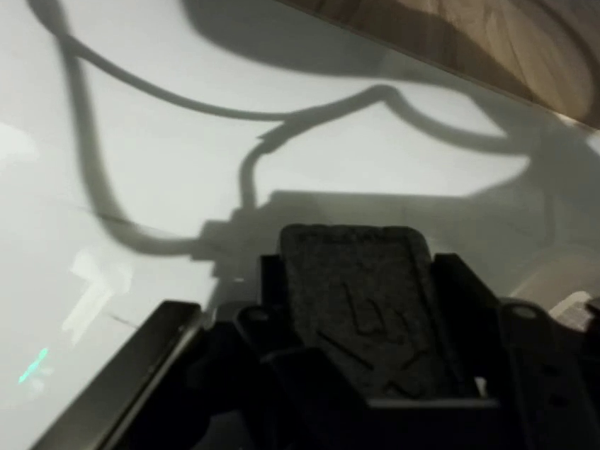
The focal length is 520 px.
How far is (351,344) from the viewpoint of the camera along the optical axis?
5.58 inches

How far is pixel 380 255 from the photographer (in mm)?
165

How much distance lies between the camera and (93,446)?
81 millimetres

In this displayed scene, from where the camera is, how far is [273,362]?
98mm

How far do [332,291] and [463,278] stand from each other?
37 millimetres

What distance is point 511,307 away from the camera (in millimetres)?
132

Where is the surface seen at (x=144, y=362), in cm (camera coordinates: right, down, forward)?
(-3.1, 2.7, 10.2)

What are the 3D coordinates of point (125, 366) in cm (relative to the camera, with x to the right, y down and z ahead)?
(-3.4, 2.8, 10.0)

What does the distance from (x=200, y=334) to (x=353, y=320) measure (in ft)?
0.164

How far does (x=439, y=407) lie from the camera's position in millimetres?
97

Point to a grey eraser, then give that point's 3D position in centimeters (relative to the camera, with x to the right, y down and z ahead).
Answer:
(365,319), at (1.8, 2.7, 14.8)

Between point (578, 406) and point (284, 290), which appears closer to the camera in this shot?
point (578, 406)

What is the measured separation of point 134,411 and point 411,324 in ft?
0.276

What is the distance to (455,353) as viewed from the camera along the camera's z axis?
141 millimetres

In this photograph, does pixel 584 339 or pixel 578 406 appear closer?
pixel 578 406

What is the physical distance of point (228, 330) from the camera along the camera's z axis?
12.4cm
